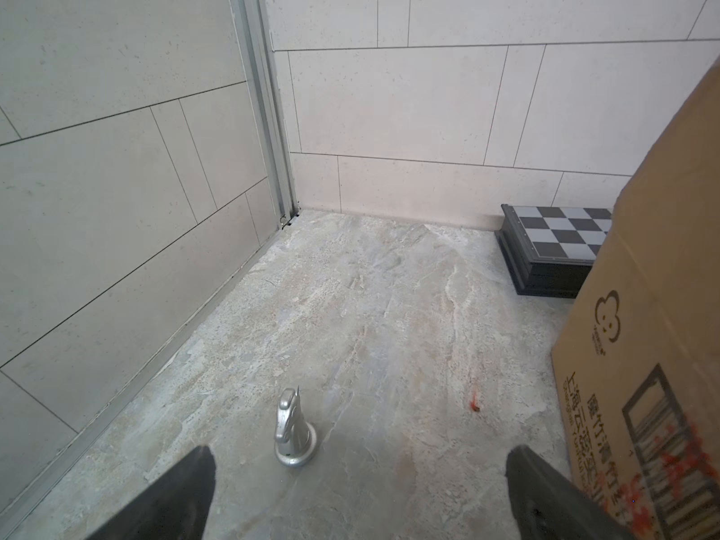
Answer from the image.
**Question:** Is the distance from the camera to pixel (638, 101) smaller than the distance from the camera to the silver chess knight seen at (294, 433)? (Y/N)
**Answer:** N

